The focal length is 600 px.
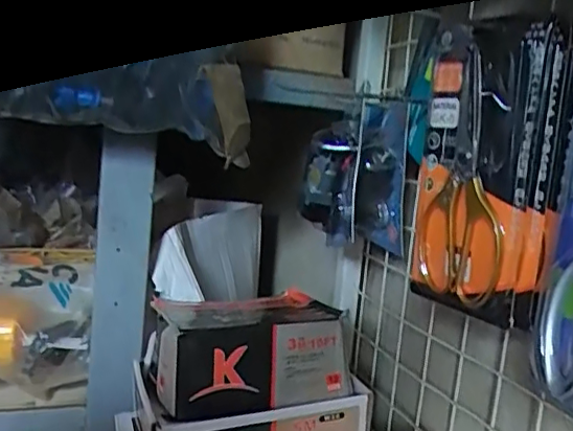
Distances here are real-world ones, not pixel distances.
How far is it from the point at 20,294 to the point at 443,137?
577 millimetres

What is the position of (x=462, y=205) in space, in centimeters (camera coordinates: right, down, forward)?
(14.5, -0.8, 49.5)

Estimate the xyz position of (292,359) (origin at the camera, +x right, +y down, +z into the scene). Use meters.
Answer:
(0.006, 0.148, 0.622)

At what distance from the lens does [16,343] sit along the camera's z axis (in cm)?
73.0

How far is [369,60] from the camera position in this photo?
2.515ft

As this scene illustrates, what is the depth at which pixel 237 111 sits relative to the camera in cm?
61.1

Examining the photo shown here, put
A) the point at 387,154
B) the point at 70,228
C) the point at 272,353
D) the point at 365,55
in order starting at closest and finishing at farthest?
1. the point at 272,353
2. the point at 387,154
3. the point at 365,55
4. the point at 70,228

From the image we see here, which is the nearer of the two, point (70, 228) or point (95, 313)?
point (95, 313)

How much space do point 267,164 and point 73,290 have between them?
13.82 inches

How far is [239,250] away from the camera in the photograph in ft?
3.27

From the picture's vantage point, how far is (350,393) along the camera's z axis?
0.64 metres

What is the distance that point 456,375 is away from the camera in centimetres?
61.1

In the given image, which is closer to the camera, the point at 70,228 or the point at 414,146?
the point at 414,146

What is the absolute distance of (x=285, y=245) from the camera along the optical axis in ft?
3.67

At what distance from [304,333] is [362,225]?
169mm

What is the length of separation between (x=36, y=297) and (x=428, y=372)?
508 millimetres

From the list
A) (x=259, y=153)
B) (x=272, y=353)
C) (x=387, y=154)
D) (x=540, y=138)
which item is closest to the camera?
(x=540, y=138)

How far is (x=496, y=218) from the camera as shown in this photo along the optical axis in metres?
0.47

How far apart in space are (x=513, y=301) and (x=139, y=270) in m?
0.46

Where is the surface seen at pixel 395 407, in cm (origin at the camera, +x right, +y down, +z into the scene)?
(12.9, 22.6, 71.0)

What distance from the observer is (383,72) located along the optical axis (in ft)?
2.53

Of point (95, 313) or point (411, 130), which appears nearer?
point (411, 130)

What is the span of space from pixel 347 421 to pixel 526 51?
0.40 m
